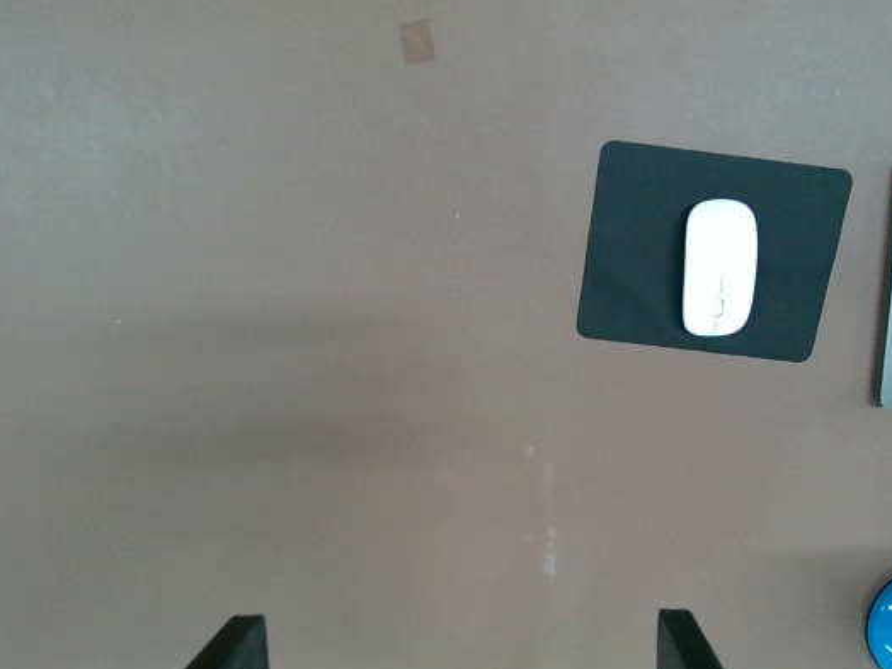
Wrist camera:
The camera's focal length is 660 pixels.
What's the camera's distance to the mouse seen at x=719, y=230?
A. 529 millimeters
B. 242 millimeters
A.
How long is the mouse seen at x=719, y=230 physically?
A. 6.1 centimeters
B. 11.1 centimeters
B.
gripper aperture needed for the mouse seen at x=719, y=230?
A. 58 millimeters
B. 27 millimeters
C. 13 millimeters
A.
